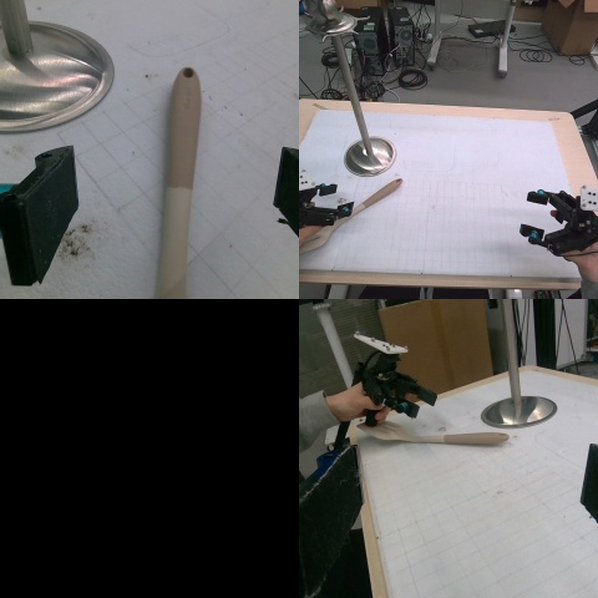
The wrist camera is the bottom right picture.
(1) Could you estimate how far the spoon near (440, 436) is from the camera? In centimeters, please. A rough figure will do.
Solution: Roughly 51 centimetres.
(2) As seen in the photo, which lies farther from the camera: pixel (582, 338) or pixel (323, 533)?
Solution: Pixel (582, 338) is the farther one.
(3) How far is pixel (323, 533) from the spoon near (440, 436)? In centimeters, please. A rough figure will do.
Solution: ~44 centimetres
